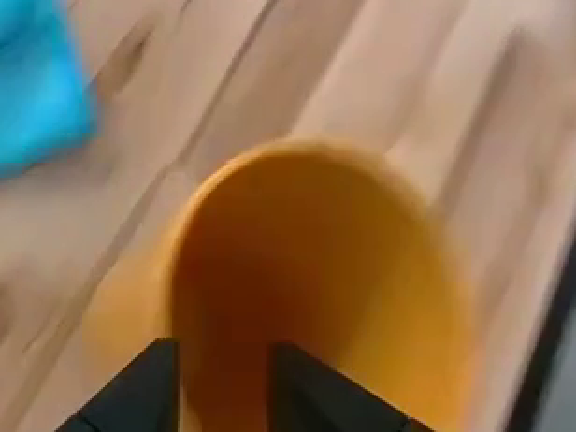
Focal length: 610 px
Can you tell how far pixel 30,202 is from the camera (inches)?
Answer:
8.8 inches.
which one closer to camera, pixel 270,36 or pixel 8,152?
Answer:
Pixel 8,152.
Depth comparison between pixel 128,51 and pixel 513,408: which is farther?
Answer:
Pixel 513,408.
Is pixel 403,118 at less than 30 inches from the camera? Return a boolean.
Answer:
True
Determine whether pixel 425,193 is positioned at a distance of less than 9.5 inches from the camera. Return a boolean.
Answer:
False
